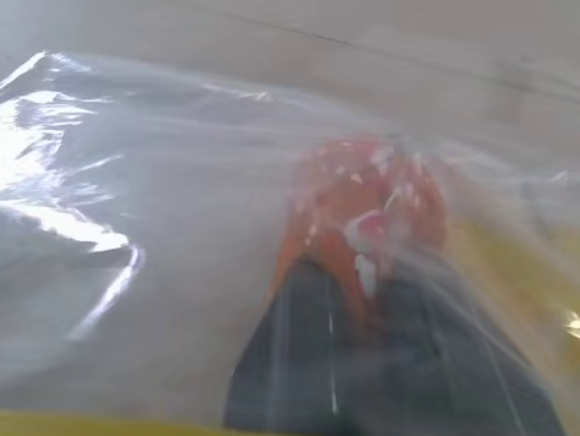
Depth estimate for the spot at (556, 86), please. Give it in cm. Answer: 19.2 centimetres.
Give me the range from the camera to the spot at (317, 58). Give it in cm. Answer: 22.5 centimetres.
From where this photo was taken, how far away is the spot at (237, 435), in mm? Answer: 65 millimetres.
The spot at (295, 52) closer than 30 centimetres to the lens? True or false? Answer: True.
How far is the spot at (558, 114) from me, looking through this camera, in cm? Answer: 17.6 centimetres.
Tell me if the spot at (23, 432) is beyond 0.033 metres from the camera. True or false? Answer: True.
